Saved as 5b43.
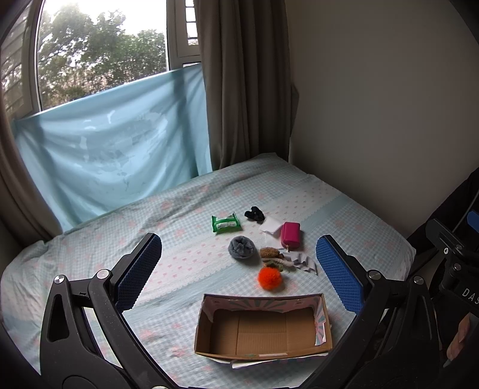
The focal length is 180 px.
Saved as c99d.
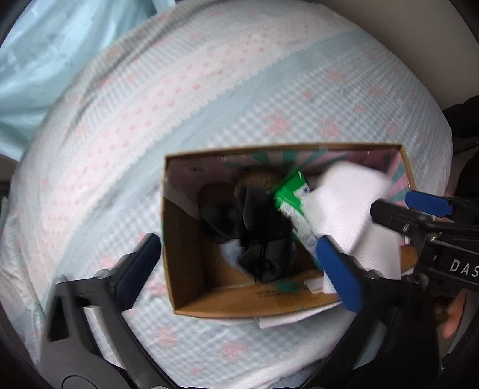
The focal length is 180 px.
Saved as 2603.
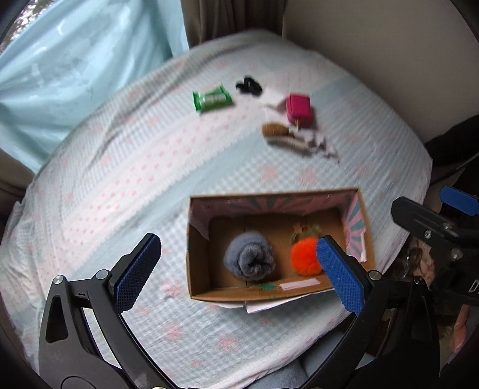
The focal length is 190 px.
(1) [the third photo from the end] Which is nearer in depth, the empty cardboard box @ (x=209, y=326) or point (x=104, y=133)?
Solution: The nearer one is the empty cardboard box @ (x=209, y=326).
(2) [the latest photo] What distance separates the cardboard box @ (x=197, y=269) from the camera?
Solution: It's roughly 0.289 metres from the lens.
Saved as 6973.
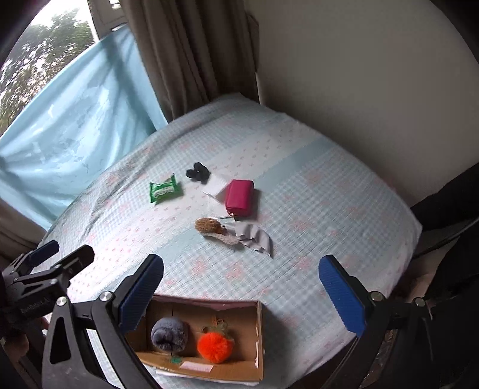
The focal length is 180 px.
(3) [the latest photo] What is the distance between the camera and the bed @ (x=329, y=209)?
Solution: Maybe 0.462 metres.
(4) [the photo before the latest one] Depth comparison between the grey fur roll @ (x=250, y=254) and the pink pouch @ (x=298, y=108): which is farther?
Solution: The pink pouch is further away.
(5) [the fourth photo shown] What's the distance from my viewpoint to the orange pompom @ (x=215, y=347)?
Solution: About 0.281 metres from the camera.
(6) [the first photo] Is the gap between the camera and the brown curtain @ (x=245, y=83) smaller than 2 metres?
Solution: yes
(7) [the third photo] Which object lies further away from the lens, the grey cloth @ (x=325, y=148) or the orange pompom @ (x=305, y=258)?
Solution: My answer is the grey cloth.
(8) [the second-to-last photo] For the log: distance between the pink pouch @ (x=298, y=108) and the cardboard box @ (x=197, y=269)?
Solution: ~0.449 metres
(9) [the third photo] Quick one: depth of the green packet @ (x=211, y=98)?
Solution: About 0.471 metres from the camera.
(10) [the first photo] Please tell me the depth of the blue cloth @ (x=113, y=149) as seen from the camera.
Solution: It's roughly 0.853 metres from the lens.
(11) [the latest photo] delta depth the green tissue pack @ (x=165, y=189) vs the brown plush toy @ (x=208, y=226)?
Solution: Estimated 0.098 metres.
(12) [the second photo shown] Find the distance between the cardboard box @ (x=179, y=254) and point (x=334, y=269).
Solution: They're about 0.158 metres apart.
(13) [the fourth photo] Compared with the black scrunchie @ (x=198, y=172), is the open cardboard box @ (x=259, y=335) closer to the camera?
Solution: yes
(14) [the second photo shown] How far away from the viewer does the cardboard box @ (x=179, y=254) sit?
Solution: I'd estimate 0.186 metres.
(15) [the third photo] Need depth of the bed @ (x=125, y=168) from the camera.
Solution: I'd estimate 0.446 metres.
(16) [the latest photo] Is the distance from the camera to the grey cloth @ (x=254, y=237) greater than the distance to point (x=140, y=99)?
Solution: no
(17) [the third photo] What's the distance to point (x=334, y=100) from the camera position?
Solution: Looks like 0.500 metres.
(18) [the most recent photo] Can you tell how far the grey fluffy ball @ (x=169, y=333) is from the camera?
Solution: 0.299 metres, roughly.
